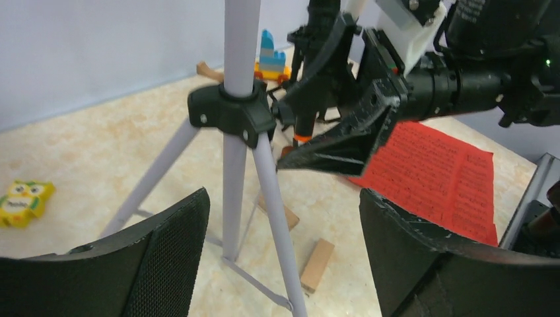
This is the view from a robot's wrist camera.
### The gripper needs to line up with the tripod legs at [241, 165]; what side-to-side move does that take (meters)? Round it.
left 0.03 meters

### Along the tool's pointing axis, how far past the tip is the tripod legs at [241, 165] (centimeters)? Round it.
6 centimeters

